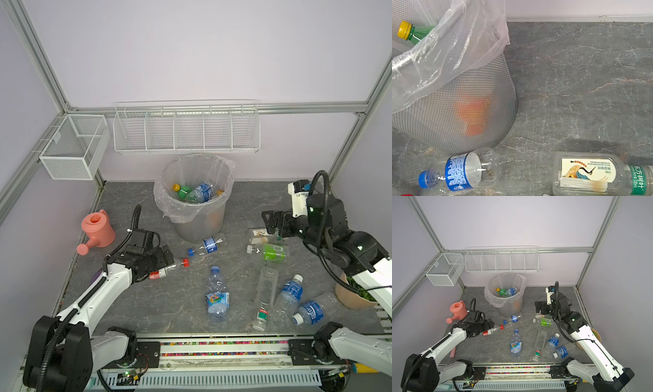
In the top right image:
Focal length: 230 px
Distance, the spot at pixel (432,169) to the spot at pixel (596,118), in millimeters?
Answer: Approximately 329 mm
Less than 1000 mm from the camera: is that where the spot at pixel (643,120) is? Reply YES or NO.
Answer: YES
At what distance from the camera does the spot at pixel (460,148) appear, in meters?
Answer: Approximately 0.413 m
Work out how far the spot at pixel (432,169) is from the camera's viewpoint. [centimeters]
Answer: Approximately 44.3 cm
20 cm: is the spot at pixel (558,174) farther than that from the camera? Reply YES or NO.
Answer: YES
